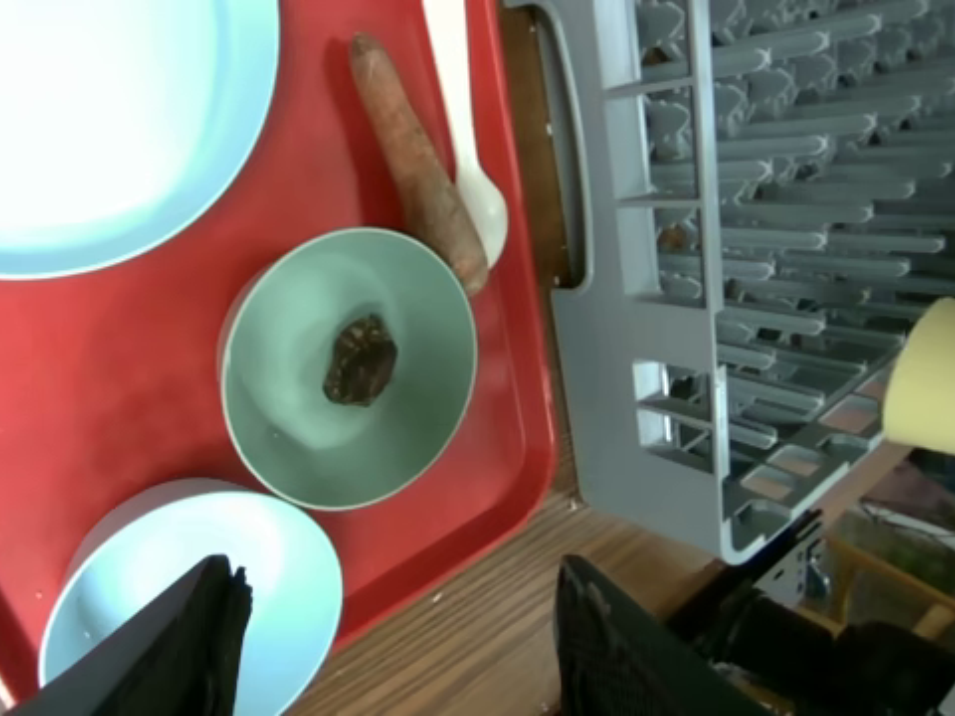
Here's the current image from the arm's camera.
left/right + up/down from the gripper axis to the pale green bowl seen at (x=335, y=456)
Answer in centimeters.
Left: 3.2 cm; down: 10.7 cm
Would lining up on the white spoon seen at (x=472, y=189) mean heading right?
Yes
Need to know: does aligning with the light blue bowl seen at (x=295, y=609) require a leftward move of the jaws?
Yes
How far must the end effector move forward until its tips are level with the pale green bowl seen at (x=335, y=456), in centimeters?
~18.9 cm
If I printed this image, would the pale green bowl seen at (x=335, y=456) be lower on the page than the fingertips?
No
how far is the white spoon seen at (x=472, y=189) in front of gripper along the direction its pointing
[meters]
~0.258 m
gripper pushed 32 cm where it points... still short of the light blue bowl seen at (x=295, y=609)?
No
